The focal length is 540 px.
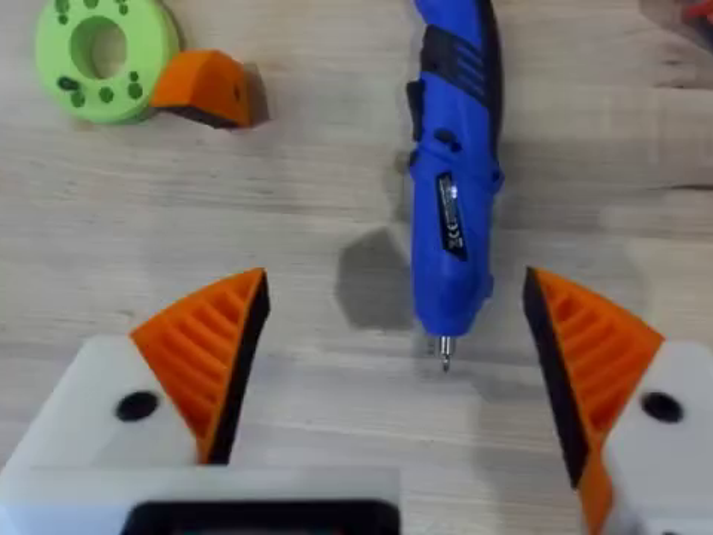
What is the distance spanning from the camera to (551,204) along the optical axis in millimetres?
335

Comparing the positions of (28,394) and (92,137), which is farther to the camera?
(28,394)

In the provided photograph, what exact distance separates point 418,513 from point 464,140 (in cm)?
25.4

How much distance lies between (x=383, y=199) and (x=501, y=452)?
0.613 ft

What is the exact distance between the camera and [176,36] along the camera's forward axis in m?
0.347

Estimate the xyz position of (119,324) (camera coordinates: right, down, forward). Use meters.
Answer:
(-0.163, 0.039, 0.388)

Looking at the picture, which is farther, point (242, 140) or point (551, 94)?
point (242, 140)

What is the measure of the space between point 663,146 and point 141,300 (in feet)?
1.163

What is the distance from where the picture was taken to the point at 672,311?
13.12 inches

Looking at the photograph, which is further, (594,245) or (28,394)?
(28,394)

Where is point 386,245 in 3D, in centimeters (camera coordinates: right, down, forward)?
(2.0, -1.4, 35.4)

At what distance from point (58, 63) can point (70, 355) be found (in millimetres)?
196

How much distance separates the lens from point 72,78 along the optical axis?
0.346 metres

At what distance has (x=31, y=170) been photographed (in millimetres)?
382

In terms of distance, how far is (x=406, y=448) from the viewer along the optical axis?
371 mm

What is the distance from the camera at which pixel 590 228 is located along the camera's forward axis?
1.096 feet

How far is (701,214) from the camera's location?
323mm

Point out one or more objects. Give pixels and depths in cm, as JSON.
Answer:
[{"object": "blue screwdriver", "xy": [453, 164], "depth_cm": 30.1}]
